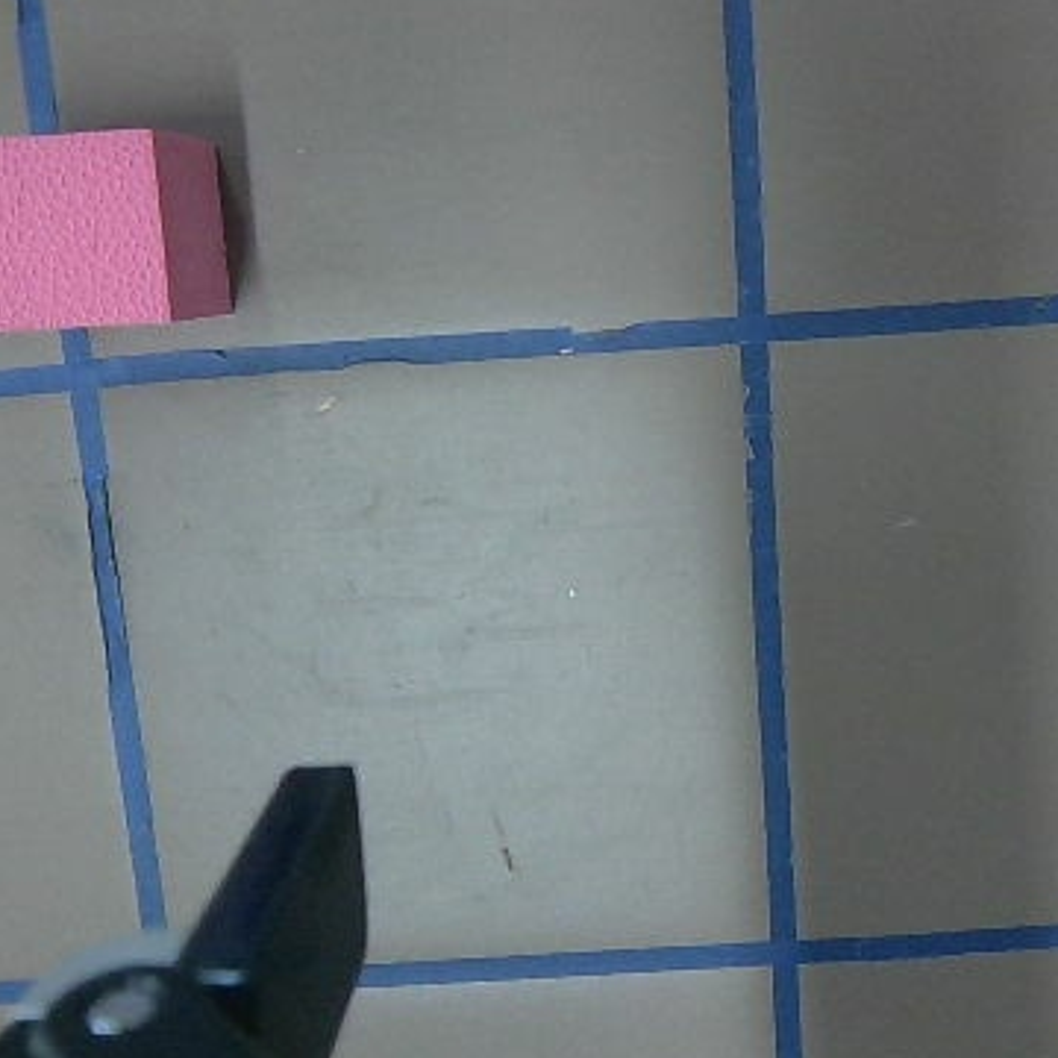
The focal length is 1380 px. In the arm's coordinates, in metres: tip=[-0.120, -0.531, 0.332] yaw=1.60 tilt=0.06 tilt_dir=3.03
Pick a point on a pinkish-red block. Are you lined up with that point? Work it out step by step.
Pinkish-red block: at (98, 224)
Going straight down, the gripper lands at: (720, 421)
Error right in the image ≈ -0.191 m
Error up in the image ≈ 0.071 m
Image right, in the arm's axes = (cos(yaw), sin(yaw)) = (cos(1.60), sin(1.60)) = (-0.029, 1.000)
Image up, in the arm's axes = (-sin(yaw), cos(yaw)) = (-1.000, -0.029)
Move = error right · image right + error up · image up = -0.191 · (-0.029, 1.000) + 0.071 · (-1.000, -0.029) = (-0.065, -0.193) m
Target = tip + move = (-0.120, -0.531) + (-0.065, -0.193) = (-0.185, -0.724) m
Length of the move = √((-0.065)² + (-0.193)²) = 0.204 m
Lined up (within 0.02 m)? 0.204 ≥ 0.02, so no
